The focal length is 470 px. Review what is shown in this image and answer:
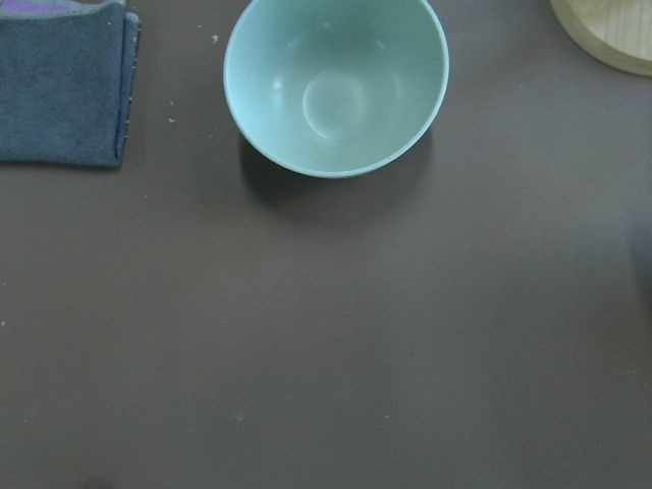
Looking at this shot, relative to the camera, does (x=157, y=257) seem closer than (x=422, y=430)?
No

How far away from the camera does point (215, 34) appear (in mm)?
353

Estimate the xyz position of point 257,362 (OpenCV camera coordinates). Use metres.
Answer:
(-0.048, 0.083, 0.327)

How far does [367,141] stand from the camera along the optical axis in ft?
1.046

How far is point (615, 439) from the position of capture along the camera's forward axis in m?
0.299

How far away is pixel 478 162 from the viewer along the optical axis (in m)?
0.325

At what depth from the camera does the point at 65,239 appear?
35.0 centimetres

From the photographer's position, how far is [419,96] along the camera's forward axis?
296mm

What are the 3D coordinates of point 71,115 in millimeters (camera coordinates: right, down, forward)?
(-188, -94, 347)

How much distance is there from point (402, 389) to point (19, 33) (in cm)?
38.6

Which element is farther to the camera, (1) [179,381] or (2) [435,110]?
(1) [179,381]

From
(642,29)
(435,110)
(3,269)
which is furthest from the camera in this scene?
(3,269)

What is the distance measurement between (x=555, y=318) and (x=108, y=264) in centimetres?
31.5

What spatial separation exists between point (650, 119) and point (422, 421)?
0.835ft

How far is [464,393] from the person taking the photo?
31.1 cm

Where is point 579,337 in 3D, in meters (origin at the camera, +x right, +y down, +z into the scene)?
(0.166, 0.062, 0.307)

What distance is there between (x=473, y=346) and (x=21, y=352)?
32.4cm

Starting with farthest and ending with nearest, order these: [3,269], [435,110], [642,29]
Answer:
1. [3,269]
2. [642,29]
3. [435,110]

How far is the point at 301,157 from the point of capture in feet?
1.009

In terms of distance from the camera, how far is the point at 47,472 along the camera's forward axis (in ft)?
1.097

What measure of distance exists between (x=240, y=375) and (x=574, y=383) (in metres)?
0.221

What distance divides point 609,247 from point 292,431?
0.804 feet
